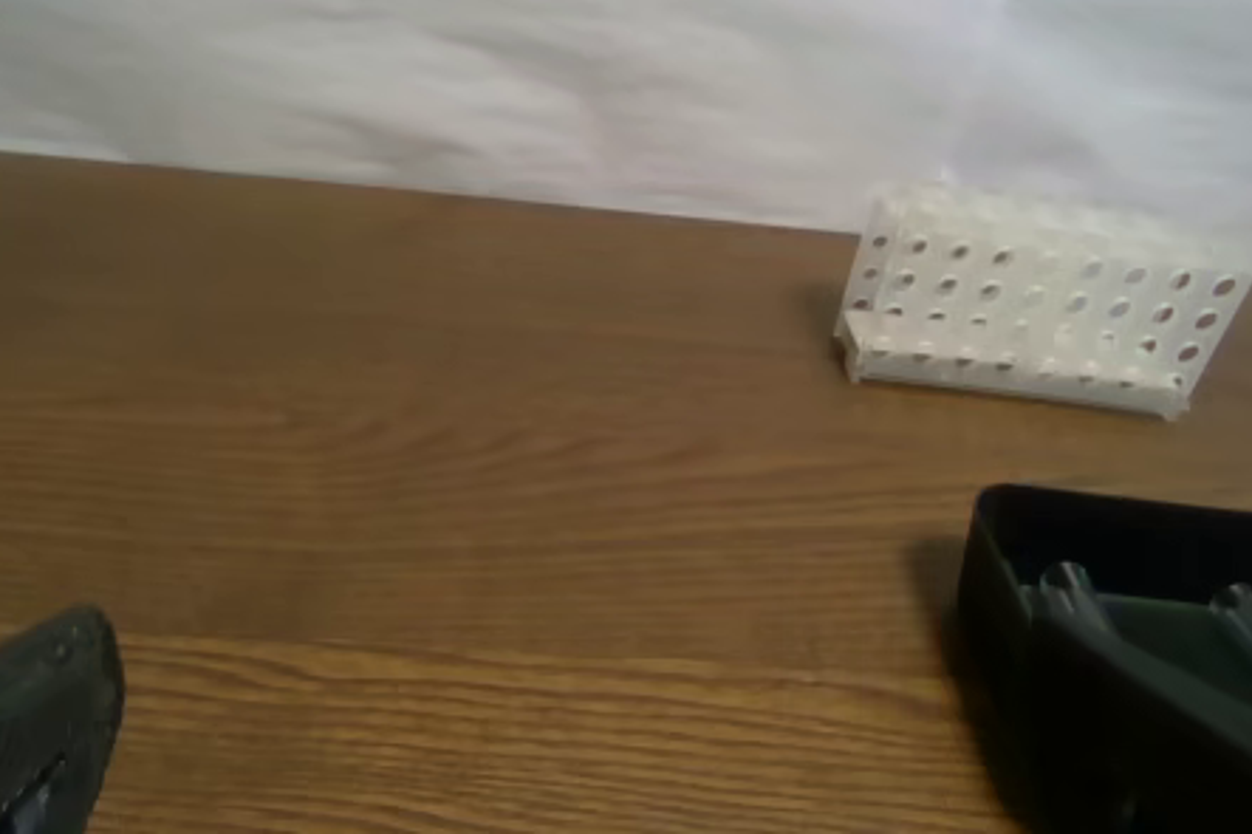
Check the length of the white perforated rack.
19.5 centimeters
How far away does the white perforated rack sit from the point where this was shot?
46.7 centimeters
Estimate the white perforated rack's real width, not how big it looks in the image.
10.3 centimeters
